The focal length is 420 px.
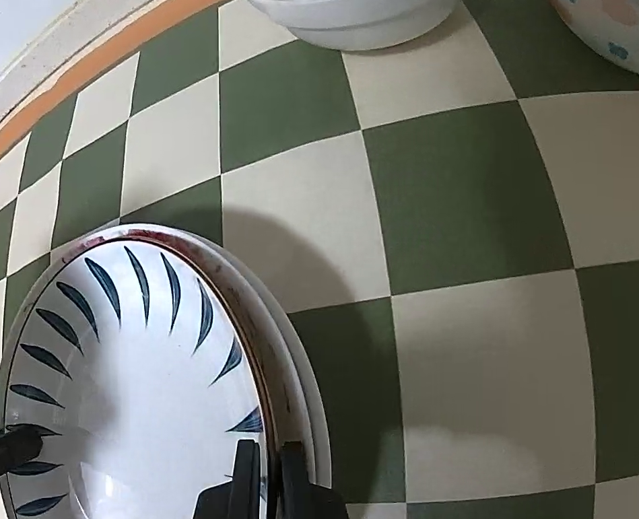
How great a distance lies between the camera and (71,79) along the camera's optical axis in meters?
0.318

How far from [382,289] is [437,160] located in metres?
0.059

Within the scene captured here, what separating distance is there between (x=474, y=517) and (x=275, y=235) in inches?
5.52

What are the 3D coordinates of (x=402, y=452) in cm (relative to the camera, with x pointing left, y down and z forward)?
(-3.2, 6.8, 13.8)

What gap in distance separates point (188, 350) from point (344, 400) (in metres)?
0.063

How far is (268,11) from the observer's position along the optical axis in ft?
0.528

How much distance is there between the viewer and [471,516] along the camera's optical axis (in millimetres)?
122

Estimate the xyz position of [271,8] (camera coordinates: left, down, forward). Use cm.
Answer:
(1.6, -11.1, 15.8)

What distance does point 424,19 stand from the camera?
6.36 inches

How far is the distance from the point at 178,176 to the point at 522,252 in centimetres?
17.3

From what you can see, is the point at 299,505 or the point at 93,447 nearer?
the point at 299,505

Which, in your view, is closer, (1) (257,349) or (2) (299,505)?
(2) (299,505)

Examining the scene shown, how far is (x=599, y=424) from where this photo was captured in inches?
4.56

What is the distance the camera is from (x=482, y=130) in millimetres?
163

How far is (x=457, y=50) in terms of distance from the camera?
0.585ft

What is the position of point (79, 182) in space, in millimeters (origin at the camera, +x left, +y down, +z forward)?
(164, -62, 257)

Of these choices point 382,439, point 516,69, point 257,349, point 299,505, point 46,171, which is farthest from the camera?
point 46,171

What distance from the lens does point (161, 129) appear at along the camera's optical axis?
0.773 feet

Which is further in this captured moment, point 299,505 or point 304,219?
point 304,219

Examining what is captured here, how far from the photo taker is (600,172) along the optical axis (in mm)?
140

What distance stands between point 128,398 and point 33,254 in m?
0.180

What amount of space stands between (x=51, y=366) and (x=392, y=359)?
0.523 feet

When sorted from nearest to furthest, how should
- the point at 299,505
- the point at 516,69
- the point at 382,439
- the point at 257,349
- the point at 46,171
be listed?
the point at 299,505, the point at 257,349, the point at 382,439, the point at 516,69, the point at 46,171
